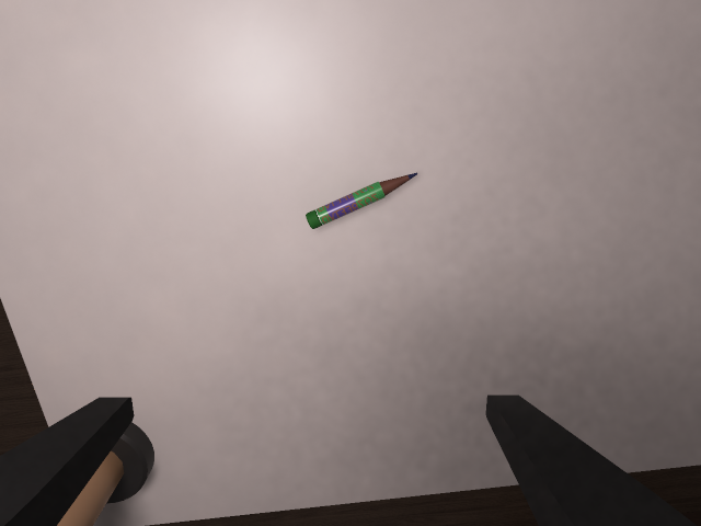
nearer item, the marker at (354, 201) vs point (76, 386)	marker at (354, 201)
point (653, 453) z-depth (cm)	45.6
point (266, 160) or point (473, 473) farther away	point (473, 473)
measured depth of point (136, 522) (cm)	46.2
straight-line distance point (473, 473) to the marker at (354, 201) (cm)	31.0
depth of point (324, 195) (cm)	36.5
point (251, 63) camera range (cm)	33.3
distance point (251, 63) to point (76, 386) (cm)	32.8
